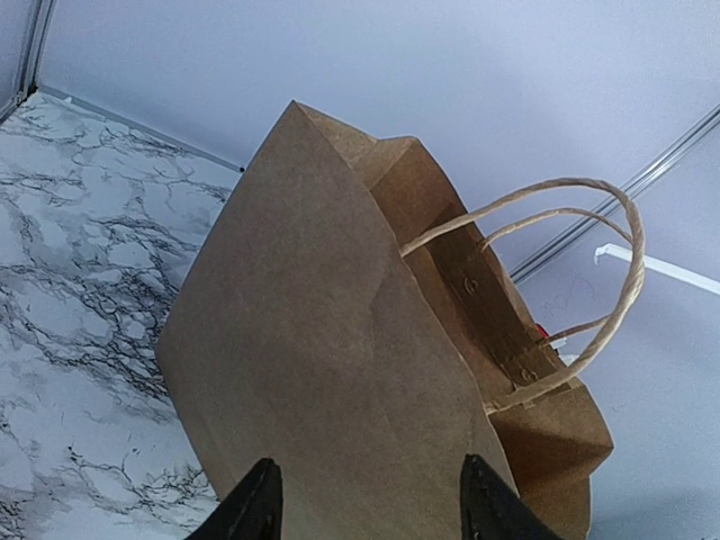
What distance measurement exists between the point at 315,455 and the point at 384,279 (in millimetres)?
107

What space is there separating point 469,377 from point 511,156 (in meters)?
0.695

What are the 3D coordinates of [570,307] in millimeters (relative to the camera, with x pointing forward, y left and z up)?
(873, -520, -78)

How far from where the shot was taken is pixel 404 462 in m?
0.150

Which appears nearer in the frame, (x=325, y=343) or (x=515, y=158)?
(x=325, y=343)

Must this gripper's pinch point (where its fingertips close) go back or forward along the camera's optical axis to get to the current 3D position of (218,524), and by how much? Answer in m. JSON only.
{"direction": "back", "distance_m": 0.032}

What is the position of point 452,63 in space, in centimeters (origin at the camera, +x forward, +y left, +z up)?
(54.7, -14.1, 35.1)

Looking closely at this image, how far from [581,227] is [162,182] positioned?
94.8 centimetres

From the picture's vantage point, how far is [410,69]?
549 millimetres

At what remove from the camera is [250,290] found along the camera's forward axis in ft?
0.703

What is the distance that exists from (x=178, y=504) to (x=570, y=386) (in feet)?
1.126

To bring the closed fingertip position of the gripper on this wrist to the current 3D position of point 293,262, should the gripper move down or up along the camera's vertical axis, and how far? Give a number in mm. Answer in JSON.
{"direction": "up", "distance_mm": 60}

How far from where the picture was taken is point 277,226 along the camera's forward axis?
0.637 ft

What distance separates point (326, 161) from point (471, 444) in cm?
13.5

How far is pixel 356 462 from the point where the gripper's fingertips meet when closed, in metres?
0.084

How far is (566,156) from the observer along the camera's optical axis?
0.720 m

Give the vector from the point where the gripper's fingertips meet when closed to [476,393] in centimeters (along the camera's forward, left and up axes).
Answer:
(3.6, -3.9, 1.1)

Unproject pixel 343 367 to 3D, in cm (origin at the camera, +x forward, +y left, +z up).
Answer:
(16.8, 1.1, -4.1)

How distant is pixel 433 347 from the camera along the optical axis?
5.44 inches

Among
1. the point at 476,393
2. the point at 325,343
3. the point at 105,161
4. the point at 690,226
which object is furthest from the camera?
the point at 690,226

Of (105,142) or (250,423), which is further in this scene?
(105,142)

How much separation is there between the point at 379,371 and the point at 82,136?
0.555m

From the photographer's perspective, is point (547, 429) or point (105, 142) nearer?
point (547, 429)

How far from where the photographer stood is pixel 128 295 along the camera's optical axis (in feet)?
1.204

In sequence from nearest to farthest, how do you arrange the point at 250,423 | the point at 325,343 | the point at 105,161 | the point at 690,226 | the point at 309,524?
the point at 325,343, the point at 309,524, the point at 250,423, the point at 105,161, the point at 690,226

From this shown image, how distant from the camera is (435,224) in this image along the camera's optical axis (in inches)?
10.20

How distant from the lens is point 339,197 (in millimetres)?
166
